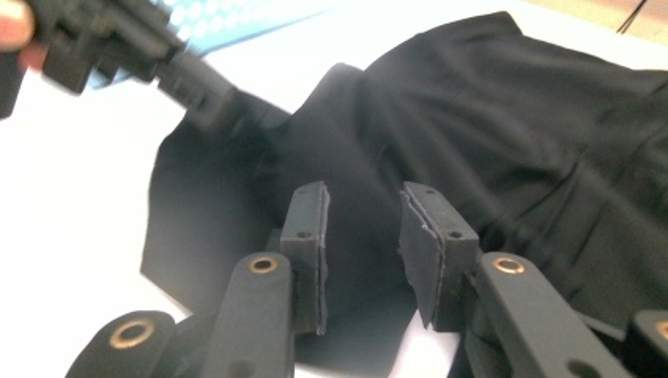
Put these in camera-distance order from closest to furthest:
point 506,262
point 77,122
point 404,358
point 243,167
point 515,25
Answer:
point 506,262, point 404,358, point 243,167, point 77,122, point 515,25

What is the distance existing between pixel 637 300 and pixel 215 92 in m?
0.216

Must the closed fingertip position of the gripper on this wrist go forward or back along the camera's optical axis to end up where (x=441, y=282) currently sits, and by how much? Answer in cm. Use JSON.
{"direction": "back", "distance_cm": 4.3}

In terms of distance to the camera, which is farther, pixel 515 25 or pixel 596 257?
pixel 515 25

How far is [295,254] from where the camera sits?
72 mm

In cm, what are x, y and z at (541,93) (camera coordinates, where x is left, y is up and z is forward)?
(-15.2, 6.9, 24.8)

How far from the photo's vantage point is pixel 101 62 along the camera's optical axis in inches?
5.89

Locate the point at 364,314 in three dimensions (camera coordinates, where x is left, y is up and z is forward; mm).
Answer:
(-12, -47, 128)

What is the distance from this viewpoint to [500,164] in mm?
197

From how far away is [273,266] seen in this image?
6.7 cm

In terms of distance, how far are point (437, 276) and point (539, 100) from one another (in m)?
0.231

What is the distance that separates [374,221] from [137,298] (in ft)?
0.386

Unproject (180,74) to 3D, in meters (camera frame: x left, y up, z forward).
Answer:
(0.070, 0.052, 0.157)

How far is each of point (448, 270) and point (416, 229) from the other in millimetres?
15

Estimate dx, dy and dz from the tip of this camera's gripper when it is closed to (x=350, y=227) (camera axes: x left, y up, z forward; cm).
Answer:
(0.1, -1.1, 4.5)

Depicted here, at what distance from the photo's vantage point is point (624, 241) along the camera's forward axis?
0.563 feet

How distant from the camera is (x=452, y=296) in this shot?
0.070 meters

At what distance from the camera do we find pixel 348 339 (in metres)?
0.136

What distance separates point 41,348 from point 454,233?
18.0 cm

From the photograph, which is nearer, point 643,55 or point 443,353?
point 443,353

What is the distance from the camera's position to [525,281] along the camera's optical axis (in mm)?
60

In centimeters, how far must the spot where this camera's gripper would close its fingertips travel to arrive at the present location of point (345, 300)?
3.8

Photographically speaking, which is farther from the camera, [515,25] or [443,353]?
[515,25]

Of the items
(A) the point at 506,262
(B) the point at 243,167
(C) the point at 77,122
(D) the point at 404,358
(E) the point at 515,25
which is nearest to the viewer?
(A) the point at 506,262

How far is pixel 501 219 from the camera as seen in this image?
153 millimetres

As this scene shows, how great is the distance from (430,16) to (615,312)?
315mm

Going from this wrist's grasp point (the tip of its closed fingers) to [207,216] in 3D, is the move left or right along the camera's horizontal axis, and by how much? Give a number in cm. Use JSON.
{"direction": "left", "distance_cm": 7.2}
